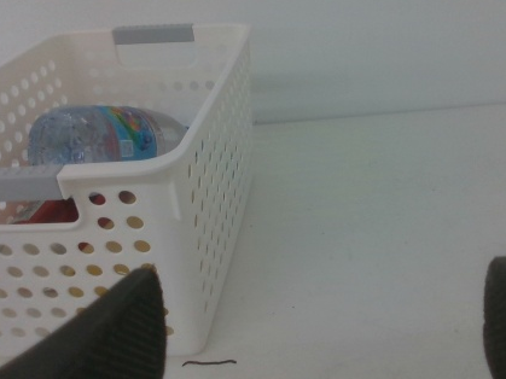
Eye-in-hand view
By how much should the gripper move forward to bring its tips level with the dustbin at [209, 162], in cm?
Approx. 19.3 centimeters.
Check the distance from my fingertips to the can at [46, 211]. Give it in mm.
Approx. 249 millimeters.
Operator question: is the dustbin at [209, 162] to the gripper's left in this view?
Yep.
